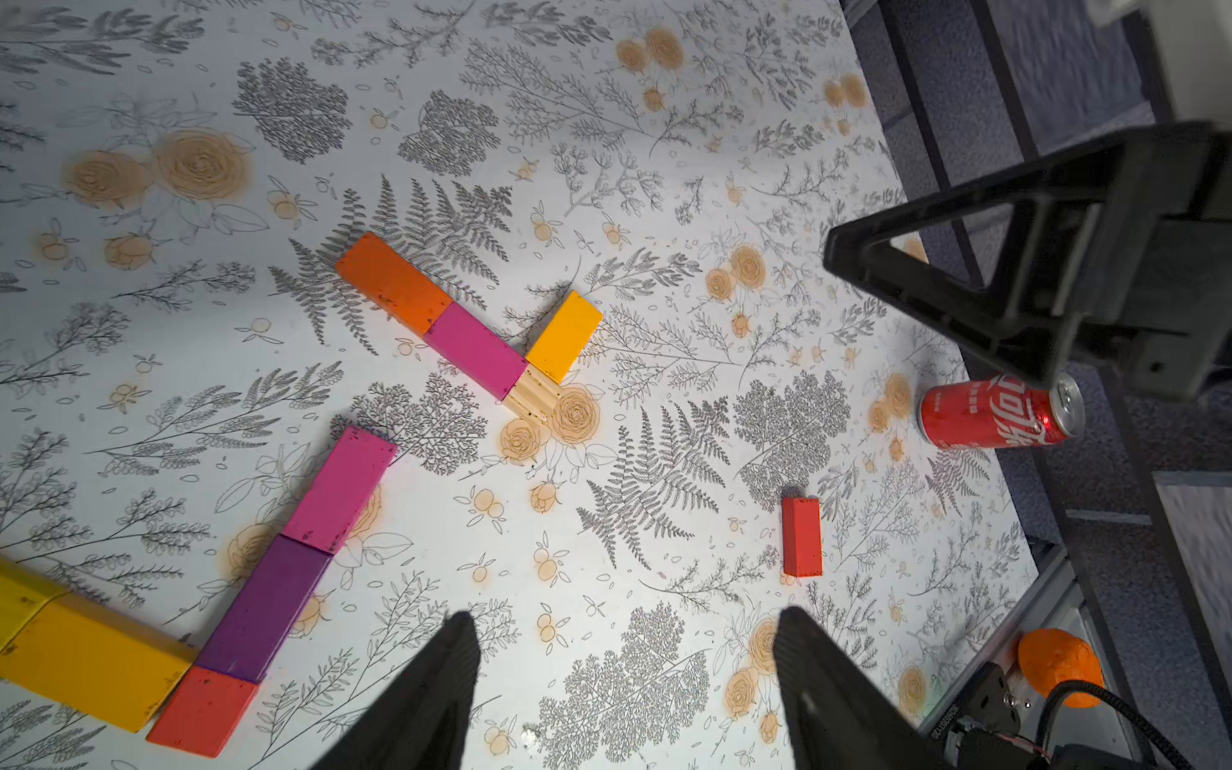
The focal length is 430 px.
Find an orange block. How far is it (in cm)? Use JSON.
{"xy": [374, 268], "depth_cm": 25.9}
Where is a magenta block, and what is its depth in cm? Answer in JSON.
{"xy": [331, 506], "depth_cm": 23.3}
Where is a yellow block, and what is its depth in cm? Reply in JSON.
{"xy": [554, 354], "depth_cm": 29.8}
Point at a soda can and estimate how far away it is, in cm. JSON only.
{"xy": [994, 412], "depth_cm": 40.4}
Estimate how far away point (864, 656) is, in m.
0.395
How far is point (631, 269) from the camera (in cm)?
35.2
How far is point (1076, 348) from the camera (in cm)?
13.0
